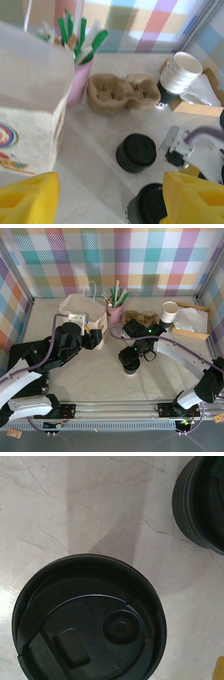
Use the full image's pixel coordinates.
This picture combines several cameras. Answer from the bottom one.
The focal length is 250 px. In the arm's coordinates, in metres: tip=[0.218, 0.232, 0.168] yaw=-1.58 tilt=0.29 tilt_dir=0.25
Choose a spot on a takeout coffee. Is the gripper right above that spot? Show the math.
Takeout coffee: pixel (90, 628)
Where the gripper would land: (92, 635)
Gap right in the image ≈ -0.002 m
Gap up in the image ≈ 0.004 m
Image right, in the arm's axes = (cos(yaw), sin(yaw)) = (cos(-1.58), sin(-1.58)) = (-0.009, -1.000)
Image up, in the arm's axes = (-sin(yaw), cos(yaw)) = (1.000, -0.009)
Move = gap right × image right + gap up × image up = -0.002 × (-0.009, -1.000) + 0.004 × (1.000, -0.009) = (0.004, 0.002) m
Target = tip + move = (0.218, 0.232) + (0.004, 0.002) = (0.222, 0.234) m
Distance to move = √(0.004² + 0.002²) = 0.004 m
Lined up (within 0.02 m)? 0.004 < 0.02, so yes
